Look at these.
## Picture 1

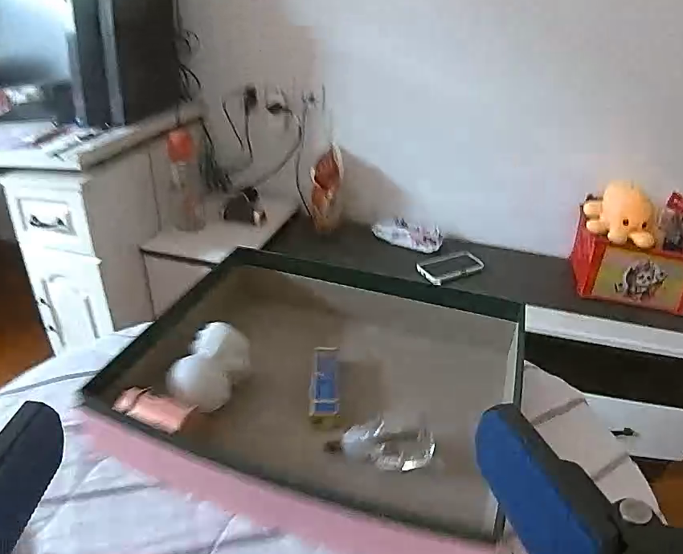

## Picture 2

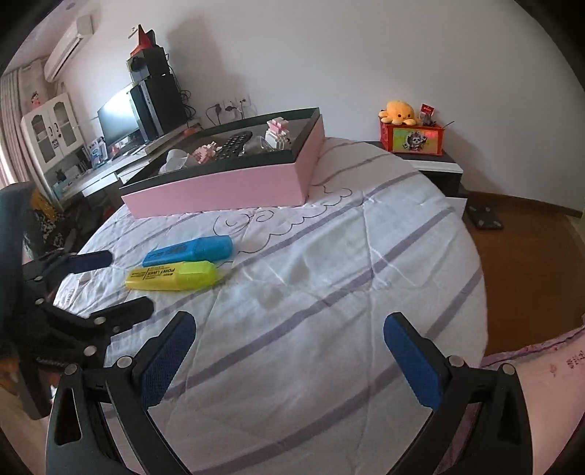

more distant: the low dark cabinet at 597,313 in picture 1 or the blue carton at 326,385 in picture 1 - The low dark cabinet.
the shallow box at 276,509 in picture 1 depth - 0.262 meters.
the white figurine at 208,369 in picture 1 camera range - 0.342 meters.
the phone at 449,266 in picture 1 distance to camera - 1.196 meters.
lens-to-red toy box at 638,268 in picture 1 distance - 1.026 meters.
